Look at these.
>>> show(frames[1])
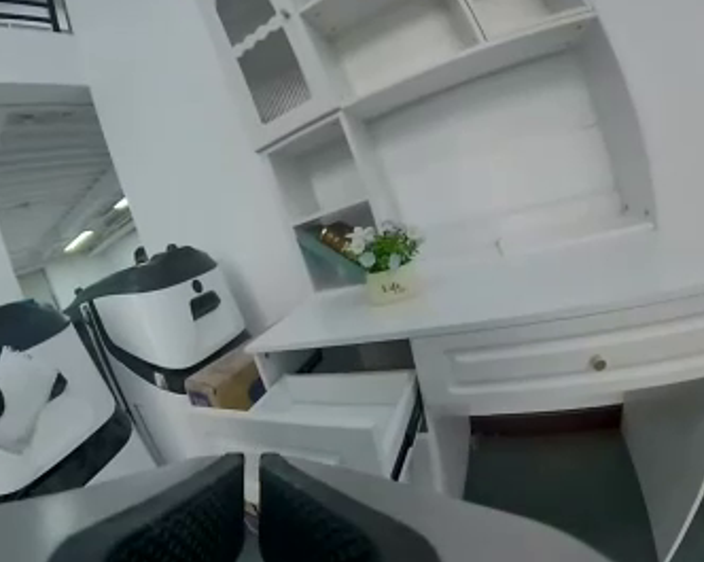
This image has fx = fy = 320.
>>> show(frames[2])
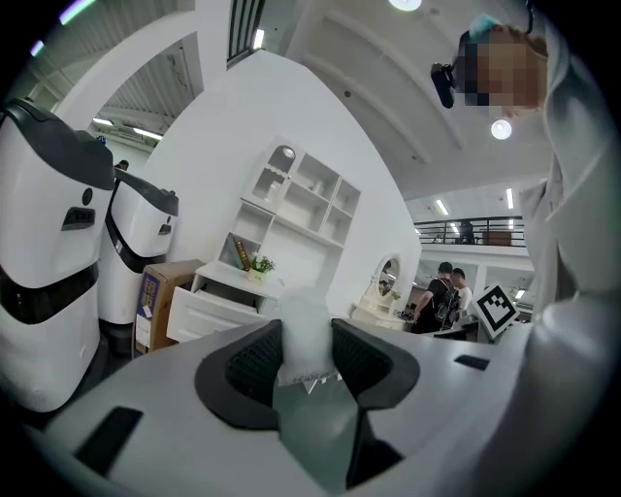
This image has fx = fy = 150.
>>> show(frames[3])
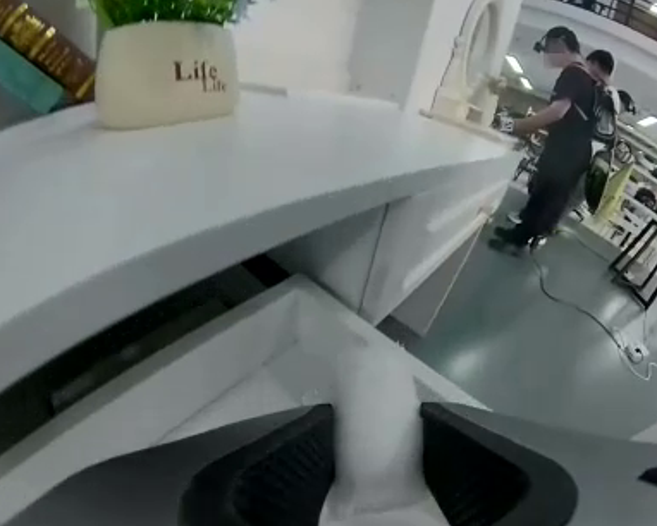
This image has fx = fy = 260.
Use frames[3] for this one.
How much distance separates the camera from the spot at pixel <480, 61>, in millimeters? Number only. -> 1341
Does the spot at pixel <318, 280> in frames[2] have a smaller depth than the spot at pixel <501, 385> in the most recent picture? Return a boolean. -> False
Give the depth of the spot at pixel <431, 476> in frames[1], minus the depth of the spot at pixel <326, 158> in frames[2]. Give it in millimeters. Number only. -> -852
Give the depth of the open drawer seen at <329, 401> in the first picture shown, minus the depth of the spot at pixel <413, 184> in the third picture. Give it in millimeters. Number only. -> 607
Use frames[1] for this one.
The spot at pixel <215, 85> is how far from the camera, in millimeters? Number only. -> 1172
